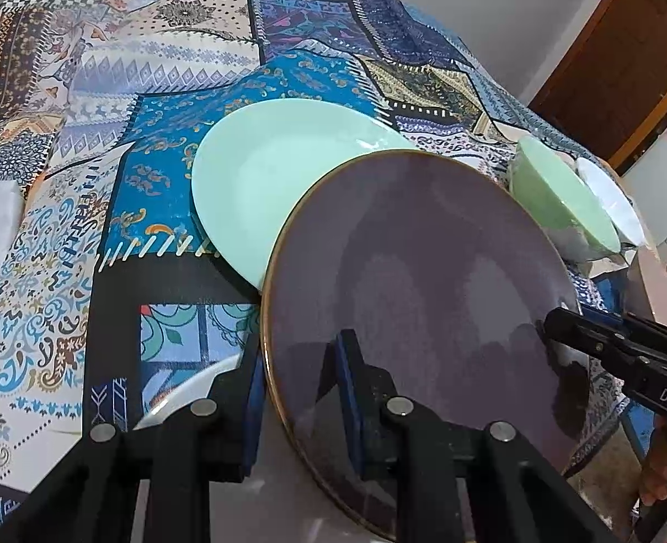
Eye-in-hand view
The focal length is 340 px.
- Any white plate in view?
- Yes.
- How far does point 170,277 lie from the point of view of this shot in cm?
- 15.2 centimetres.
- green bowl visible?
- Yes.
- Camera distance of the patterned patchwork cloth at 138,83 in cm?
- 29.2 centimetres.
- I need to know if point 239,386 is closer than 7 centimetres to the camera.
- No.
